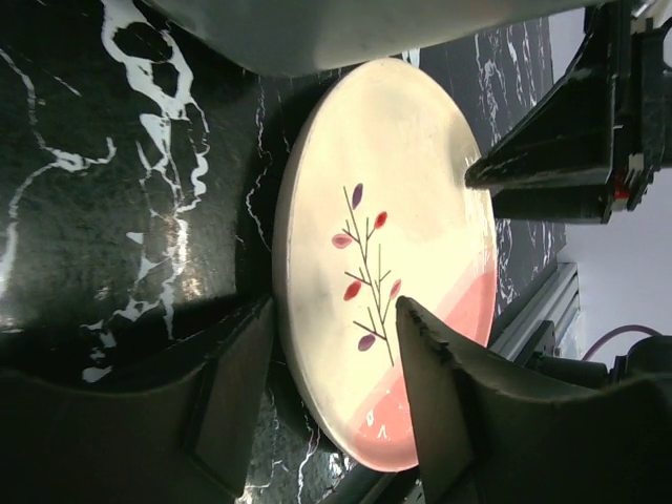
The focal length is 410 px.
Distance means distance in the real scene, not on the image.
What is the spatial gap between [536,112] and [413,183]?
91 mm

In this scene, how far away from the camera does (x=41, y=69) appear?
10.1 cm

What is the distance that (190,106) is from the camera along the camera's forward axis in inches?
5.19

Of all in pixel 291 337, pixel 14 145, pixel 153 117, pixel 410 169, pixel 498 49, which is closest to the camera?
pixel 14 145

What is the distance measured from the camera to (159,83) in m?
0.124

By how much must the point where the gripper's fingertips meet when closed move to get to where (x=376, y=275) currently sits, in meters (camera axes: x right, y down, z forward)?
(0.021, -0.010, 0.049)

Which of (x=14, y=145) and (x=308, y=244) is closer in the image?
(x=14, y=145)

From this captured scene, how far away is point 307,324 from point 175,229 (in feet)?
0.207

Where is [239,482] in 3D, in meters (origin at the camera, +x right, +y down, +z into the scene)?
(-0.026, 0.059, 0.106)

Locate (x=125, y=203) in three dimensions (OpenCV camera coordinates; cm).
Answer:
(-6.0, -1.5, 11.5)

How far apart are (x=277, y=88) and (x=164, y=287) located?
89 millimetres

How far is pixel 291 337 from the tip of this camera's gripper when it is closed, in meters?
0.019

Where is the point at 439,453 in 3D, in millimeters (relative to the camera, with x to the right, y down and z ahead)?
(22, 43, 88)

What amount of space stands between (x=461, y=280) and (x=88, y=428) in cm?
25.2

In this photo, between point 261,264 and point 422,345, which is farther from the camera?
point 261,264

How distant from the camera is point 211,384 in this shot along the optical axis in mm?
78

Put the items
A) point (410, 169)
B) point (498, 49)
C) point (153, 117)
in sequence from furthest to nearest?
point (498, 49) > point (410, 169) > point (153, 117)

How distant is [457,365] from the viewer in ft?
0.278

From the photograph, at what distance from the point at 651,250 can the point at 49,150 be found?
27.11 inches

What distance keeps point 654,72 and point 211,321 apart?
0.877ft

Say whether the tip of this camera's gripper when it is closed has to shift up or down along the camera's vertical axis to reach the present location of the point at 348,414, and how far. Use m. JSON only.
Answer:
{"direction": "down", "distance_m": 0.051}

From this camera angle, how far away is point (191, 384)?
0.071 m

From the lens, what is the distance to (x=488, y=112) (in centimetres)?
34.7

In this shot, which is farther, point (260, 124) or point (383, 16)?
point (260, 124)

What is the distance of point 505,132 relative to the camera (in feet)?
1.245

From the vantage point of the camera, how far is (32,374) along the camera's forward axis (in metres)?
0.097

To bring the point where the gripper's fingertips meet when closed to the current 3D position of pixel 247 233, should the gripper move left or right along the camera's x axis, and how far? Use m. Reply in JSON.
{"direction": "left", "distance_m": 0.031}
